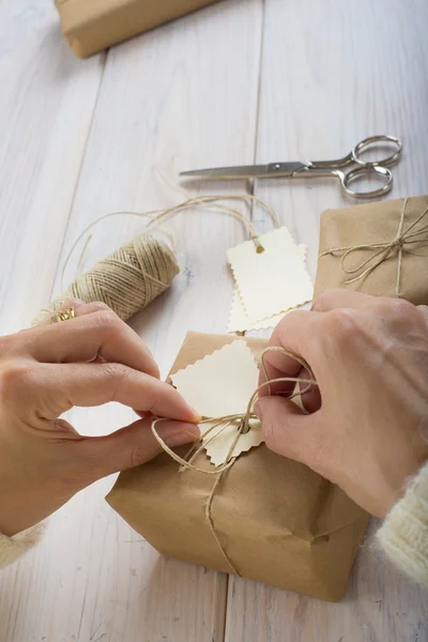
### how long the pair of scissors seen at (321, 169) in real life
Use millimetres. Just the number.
167

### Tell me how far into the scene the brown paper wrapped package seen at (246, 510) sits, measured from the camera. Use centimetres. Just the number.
56.4

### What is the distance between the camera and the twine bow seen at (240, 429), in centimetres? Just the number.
59.7

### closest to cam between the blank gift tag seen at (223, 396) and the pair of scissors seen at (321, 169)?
blank gift tag

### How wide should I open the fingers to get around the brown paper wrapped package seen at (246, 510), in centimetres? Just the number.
13.1

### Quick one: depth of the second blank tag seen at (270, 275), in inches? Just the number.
29.3

